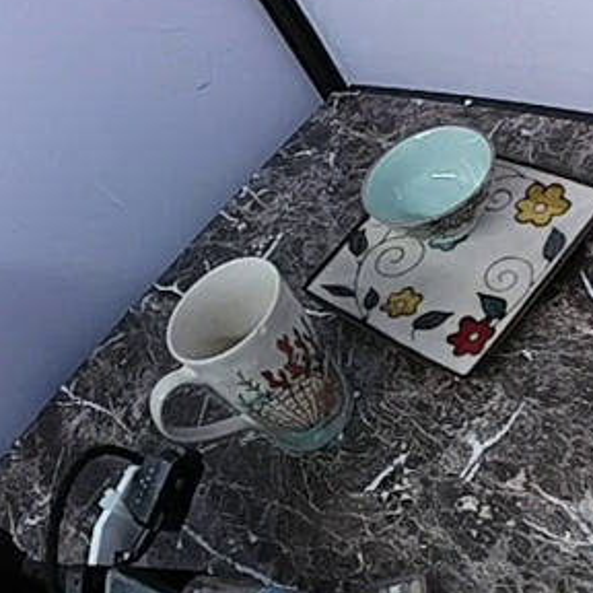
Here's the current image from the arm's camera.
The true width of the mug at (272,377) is 117 mm.
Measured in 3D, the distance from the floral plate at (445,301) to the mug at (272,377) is 171 mm.
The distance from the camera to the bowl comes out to 601 mm.
